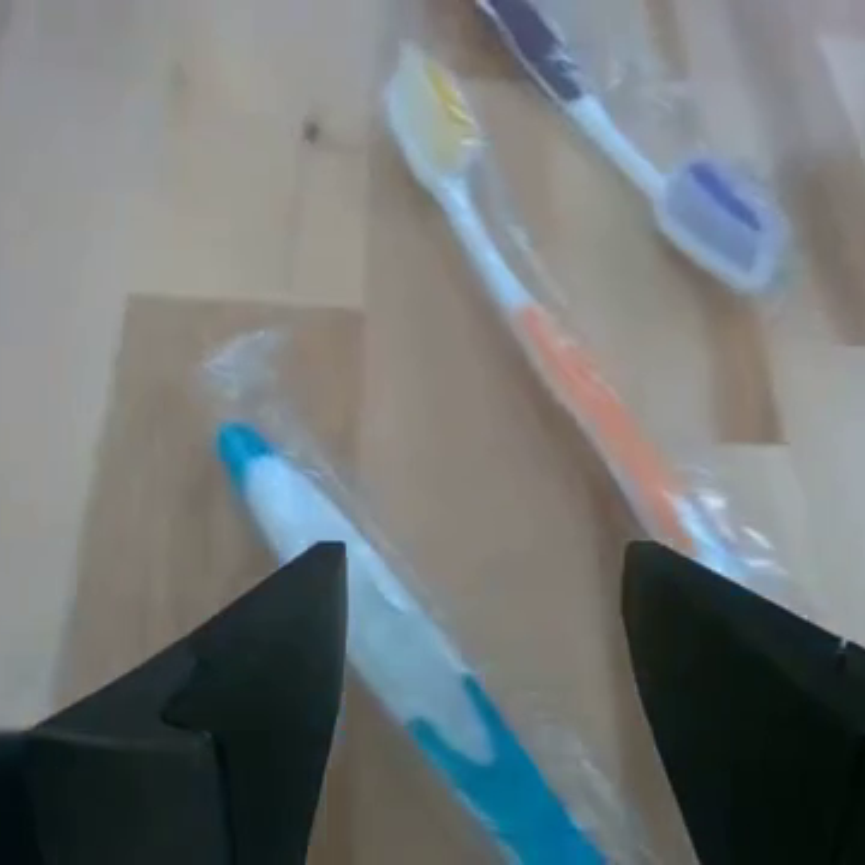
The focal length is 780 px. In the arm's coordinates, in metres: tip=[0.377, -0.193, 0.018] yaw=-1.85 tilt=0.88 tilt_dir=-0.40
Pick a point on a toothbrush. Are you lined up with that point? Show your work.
Toothbrush: at (409, 664)
Going straight down, the gripper lands at: (467, 628)
Offset right in the picture: about -0.010 m
Offset up in the picture: about -0.008 m
Picture right, in the arm's axes = (cos(yaw), sin(yaw)) = (cos(-1.85), sin(-1.85)) = (-0.276, -0.961)
Picture up, in the arm's axes = (-sin(yaw), cos(yaw)) = (0.961, -0.276)
Move = offset right * picture right + offset up * picture up = -0.010 * (-0.276, -0.961) + (-0.008) * (0.961, -0.276) = (-0.005, 0.012) m
Goal = tip + move = (0.377, -0.193) + (-0.005, 0.012) = (0.372, -0.181) m
Length of the move = sqrt((-0.005)^2 + 0.012^2) = 0.013 m
Lined up (within 0.02 m)? 0.013 < 0.02, so yes
